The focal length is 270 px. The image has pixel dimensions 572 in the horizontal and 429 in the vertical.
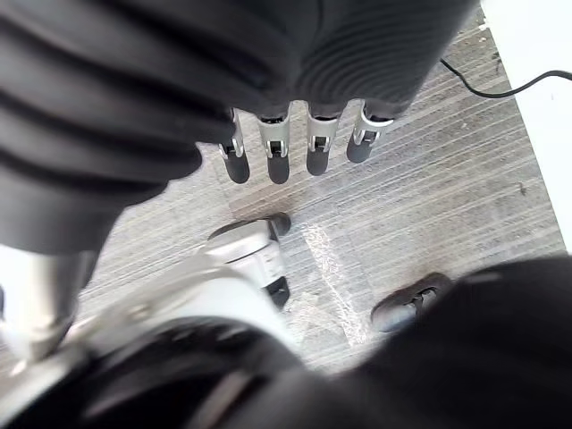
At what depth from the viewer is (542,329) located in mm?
74

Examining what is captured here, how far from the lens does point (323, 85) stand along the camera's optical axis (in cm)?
7.1

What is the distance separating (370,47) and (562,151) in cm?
74.2

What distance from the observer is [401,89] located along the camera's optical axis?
0.254ft

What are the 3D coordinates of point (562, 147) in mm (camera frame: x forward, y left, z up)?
(538, -578, 157)

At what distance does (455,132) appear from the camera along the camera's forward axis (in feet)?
1.920

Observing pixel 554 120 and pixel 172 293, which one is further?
pixel 554 120

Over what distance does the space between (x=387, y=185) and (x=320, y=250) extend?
21.4 cm

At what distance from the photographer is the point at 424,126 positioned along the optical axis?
1.944 ft

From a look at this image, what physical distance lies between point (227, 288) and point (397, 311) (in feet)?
1.763

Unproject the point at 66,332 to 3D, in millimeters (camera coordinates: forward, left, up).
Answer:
(108, 85, -43)

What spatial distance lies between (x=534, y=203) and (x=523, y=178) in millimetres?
59

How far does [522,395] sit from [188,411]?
9.5 cm

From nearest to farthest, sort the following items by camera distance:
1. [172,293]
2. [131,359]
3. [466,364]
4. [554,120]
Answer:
[466,364] < [131,359] < [172,293] < [554,120]

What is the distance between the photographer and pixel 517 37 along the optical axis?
565 millimetres

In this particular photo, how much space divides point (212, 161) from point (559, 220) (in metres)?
0.791

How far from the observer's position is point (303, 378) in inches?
3.53

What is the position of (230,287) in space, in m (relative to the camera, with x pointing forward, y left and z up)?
(0.181, 0.033, -0.042)

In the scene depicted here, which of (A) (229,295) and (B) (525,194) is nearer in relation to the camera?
(A) (229,295)

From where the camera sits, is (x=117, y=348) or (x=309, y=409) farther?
(x=117, y=348)

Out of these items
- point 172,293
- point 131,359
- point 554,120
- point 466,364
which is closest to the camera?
point 466,364

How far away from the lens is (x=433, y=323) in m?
0.090

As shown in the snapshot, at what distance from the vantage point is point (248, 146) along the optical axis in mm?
651
